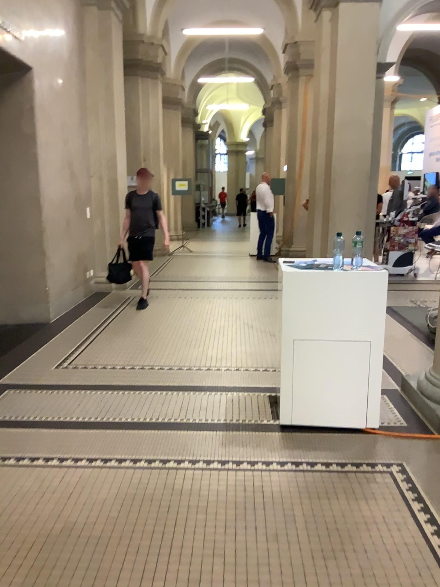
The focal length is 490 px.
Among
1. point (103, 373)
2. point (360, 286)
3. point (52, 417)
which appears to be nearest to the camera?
point (360, 286)

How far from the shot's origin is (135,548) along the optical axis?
6.61 ft

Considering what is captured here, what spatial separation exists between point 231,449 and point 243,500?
0.47 meters

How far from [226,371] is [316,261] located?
1.46 meters

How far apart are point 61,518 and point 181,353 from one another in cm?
237

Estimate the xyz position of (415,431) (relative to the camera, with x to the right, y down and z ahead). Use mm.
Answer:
(1215, 893, 3023)

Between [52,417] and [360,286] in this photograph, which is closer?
[360,286]

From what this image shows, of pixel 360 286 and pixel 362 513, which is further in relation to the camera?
pixel 360 286

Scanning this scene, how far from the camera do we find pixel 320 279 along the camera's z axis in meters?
2.84

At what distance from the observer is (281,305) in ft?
9.51

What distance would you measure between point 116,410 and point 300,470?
1.35 m

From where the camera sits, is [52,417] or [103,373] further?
[103,373]

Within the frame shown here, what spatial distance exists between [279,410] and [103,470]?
43.8 inches

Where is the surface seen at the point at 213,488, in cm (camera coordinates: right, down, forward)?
(-3, 100, 243)

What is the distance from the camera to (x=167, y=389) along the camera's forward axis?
367cm

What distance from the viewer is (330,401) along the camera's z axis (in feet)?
9.69

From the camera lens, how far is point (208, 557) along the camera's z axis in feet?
6.44

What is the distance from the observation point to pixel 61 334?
4988mm

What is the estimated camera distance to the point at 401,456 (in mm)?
2730

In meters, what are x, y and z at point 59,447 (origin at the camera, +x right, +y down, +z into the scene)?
(-0.92, 0.92, 2.81)

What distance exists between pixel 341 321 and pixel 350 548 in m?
1.23

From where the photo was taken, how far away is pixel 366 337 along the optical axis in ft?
9.36

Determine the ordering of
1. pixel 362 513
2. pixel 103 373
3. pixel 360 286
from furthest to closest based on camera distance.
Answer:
pixel 103 373 → pixel 360 286 → pixel 362 513
